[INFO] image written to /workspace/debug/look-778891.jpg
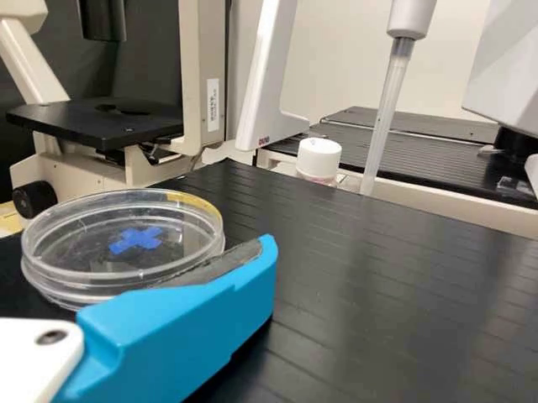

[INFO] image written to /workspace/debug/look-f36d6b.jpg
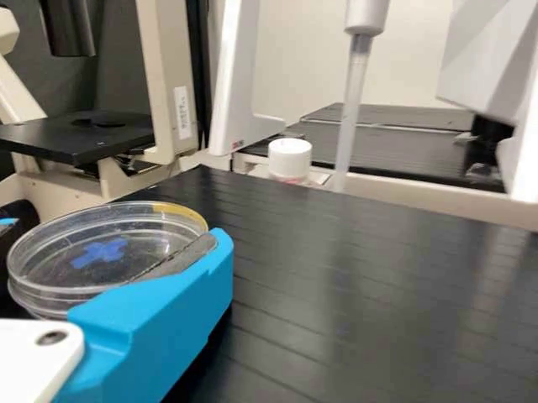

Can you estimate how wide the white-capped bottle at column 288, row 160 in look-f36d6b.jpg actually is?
42 millimeters

